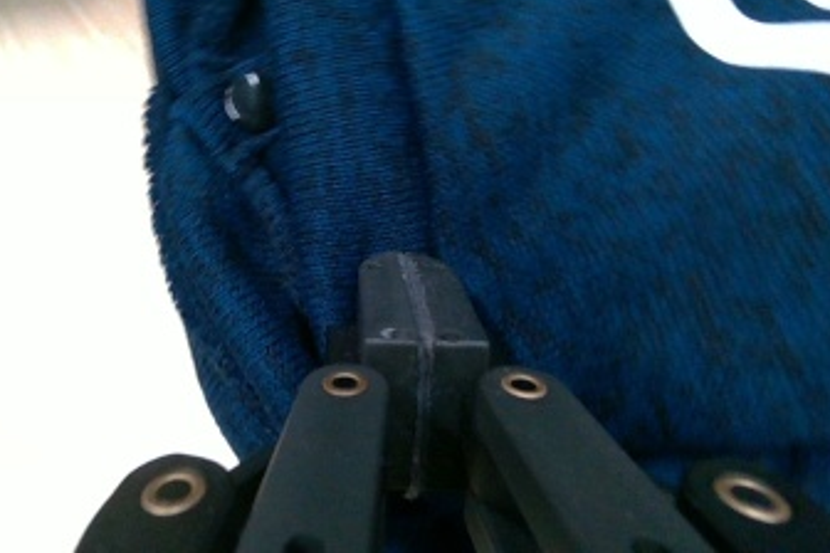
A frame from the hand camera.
From this photo, how wide is the small dark snap button? Answer: approximately 1.3 cm
